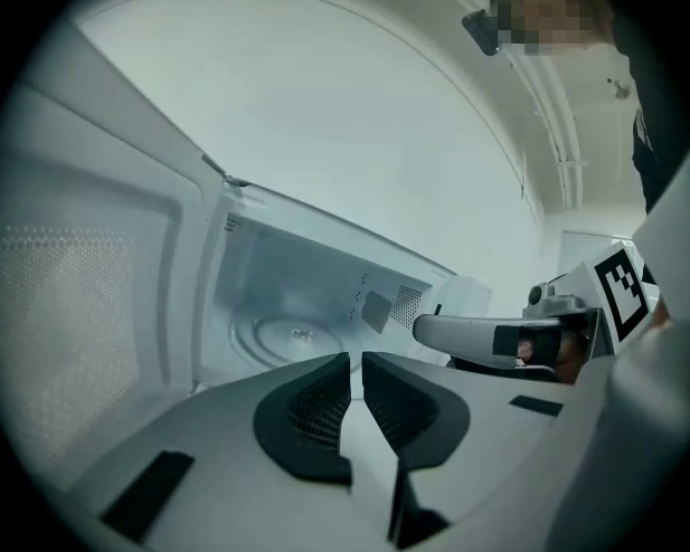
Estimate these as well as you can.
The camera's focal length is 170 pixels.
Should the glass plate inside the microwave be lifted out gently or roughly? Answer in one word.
Gently
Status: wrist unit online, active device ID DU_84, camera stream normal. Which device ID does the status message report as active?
The active device ID is DU_84.
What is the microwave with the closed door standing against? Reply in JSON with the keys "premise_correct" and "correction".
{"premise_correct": false, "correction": "The microwave's door is open, not closed."}
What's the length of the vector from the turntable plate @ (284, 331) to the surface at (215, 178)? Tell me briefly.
28.6cm
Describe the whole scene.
A fisheye view looks past a gripper's pale jaws with black ridged pads toward a white microwave, with its interior in view. Another gripper-like device with a black-and-white square marker is on the right, and part of a person in dark clothing appears at the upper right. The walls behind are plain and pale.
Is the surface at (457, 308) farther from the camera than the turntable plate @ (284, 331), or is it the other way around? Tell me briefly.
The turntable plate @ (284, 331), by depth.
